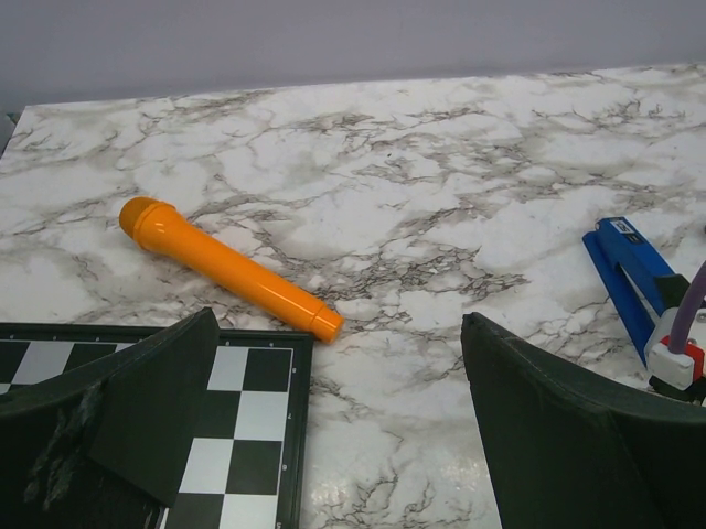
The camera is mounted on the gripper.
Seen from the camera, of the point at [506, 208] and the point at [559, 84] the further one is the point at [559, 84].
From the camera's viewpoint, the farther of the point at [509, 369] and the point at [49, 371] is the point at [49, 371].
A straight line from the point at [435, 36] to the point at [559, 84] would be eighteen centimetres long.
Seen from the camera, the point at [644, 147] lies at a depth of fifty-one centimetres.
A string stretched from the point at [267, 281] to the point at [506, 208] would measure twenty-six centimetres.
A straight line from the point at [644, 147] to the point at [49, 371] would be sixty-six centimetres long.
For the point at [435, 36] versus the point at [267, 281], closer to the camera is the point at [267, 281].
